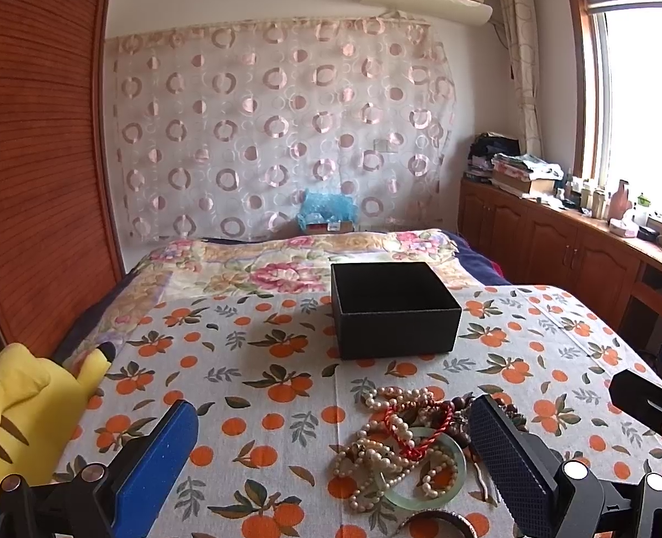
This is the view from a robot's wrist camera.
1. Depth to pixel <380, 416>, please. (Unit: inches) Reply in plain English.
The depth is 10.7 in.
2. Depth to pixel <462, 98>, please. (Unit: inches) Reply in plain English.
The depth is 81.6 in.
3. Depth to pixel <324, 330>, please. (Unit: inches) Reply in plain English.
The depth is 15.6 in.
